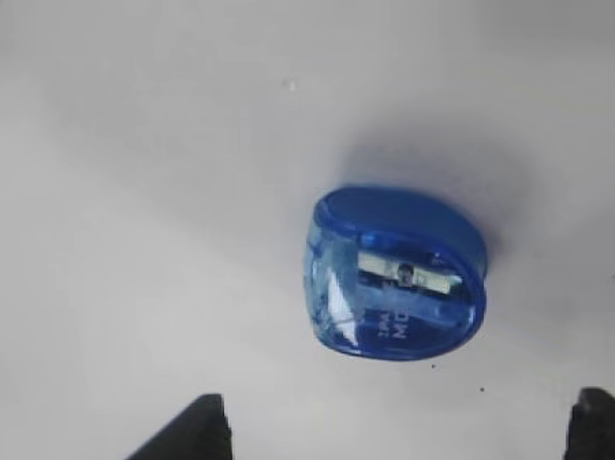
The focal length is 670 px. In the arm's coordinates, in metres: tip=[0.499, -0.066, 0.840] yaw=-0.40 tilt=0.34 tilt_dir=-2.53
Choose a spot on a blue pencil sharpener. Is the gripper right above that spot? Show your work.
Blue pencil sharpener: pixel (394, 258)
Going straight down, the gripper lands at: (417, 300)
Gap right in the image ≈ -0.005 m
Gap up in the image ≈ 0.010 m
Image right, in the arm's axes = (cos(yaw), sin(yaw)) = (cos(-0.40), sin(-0.40)) = (0.921, -0.389)
Image up, in the arm's axes = (-sin(yaw), cos(yaw)) = (0.389, 0.921)
Move = gap right × image right + gap up × image up = -0.005 × (0.921, -0.389) + 0.010 × (0.389, 0.921) = (-0.001, 0.011) m
New position = tip + move = (0.499, -0.066) + (-0.001, 0.011) = (0.498, -0.055) m
Length of the move = √((-0.001)² + 0.011²) = 0.011 m
Lined up (within 0.02 m)? 0.011 < 0.02, so yes
